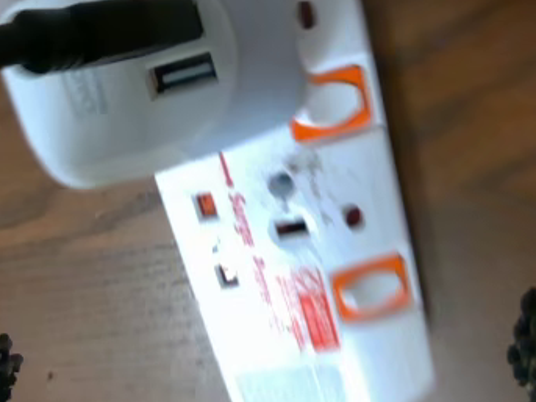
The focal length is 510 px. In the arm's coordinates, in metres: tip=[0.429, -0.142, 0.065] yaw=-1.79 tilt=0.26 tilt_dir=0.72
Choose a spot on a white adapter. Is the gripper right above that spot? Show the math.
White adapter: pixel (125, 118)
Going straight down, the gripper lands at: (280, 243)
Error right in the image ≈ -0.029 m
Error up in the image ≈ 0.041 m
Image right, in the arm's axes = (cos(yaw), sin(yaw)) = (cos(-1.79), sin(-1.79)) = (-0.217, -0.976)
Image up, in the arm's axes = (-sin(yaw), cos(yaw)) = (0.976, -0.217)
Move = error right × image right + error up × image up = -0.029 × (-0.217, -0.976) + 0.041 × (0.976, -0.217) = (0.046, 0.019) m
New position = tip + move = (0.429, -0.142) + (0.046, 0.019) = (0.475, -0.123) m
Distance to move = √(0.046² + 0.019²) = 0.050 m
Lined up (within 0.02 m)? 0.050 ≥ 0.02, so no
